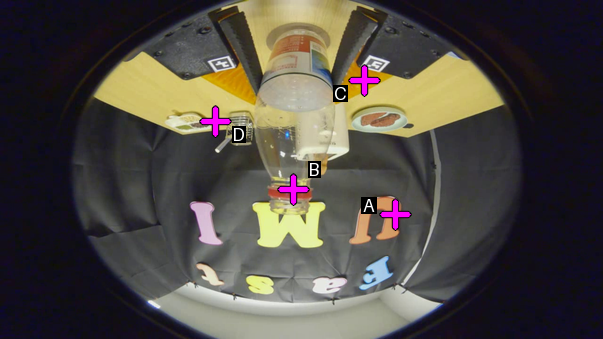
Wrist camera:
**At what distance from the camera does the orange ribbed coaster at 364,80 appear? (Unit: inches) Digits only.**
4

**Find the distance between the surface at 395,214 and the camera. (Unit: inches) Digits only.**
28

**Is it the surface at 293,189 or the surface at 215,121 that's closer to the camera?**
surface at 293,189

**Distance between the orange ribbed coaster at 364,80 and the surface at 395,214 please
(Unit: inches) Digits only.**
35

